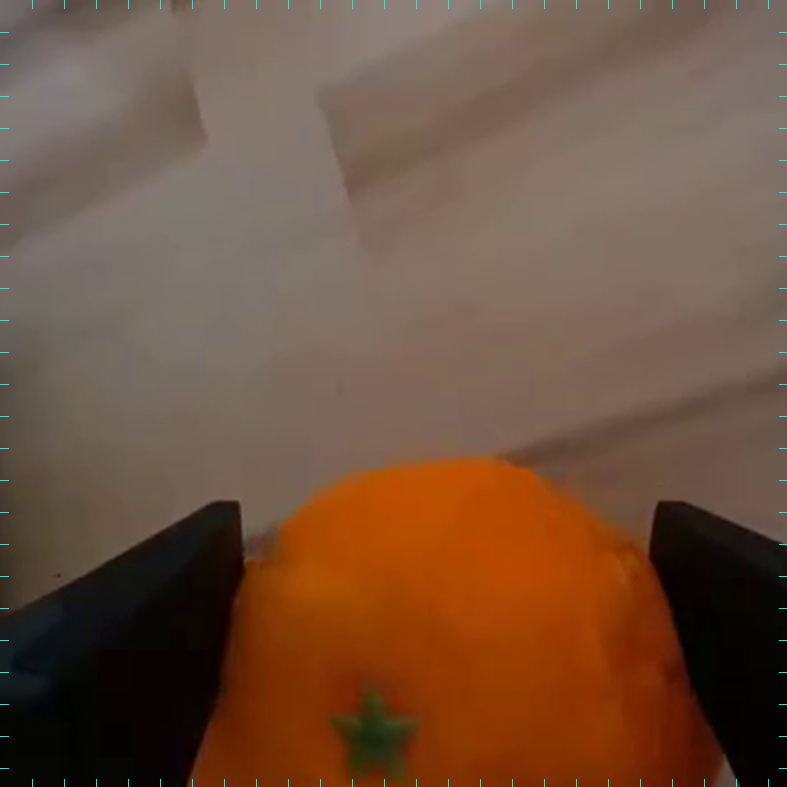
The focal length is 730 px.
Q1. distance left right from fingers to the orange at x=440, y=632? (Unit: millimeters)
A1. left 4

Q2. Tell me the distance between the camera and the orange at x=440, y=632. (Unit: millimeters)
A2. 80

